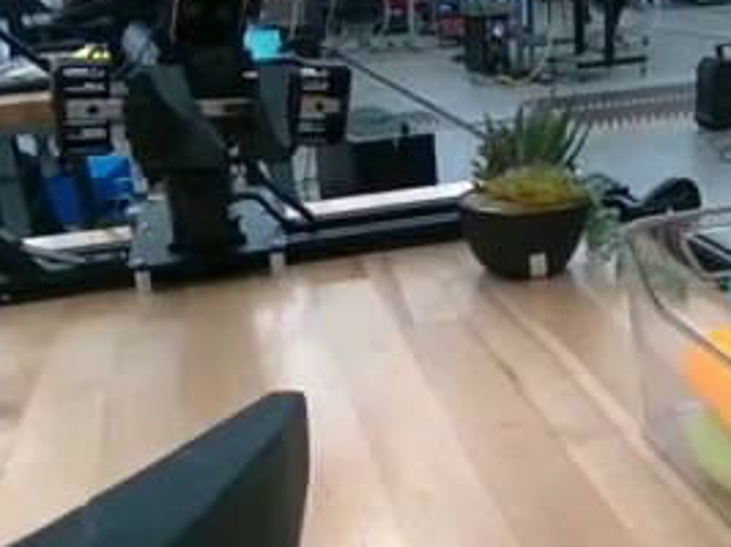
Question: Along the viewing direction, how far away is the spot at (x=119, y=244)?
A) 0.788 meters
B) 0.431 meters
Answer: A

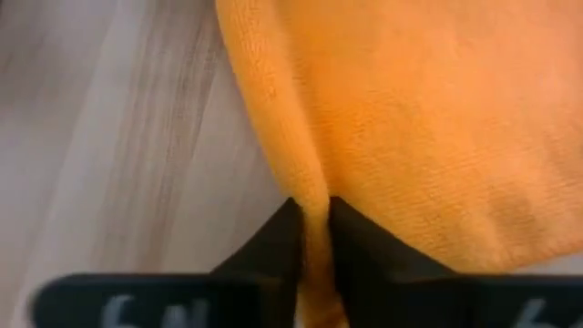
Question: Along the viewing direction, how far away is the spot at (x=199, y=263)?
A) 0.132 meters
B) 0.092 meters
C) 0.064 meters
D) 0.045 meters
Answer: B

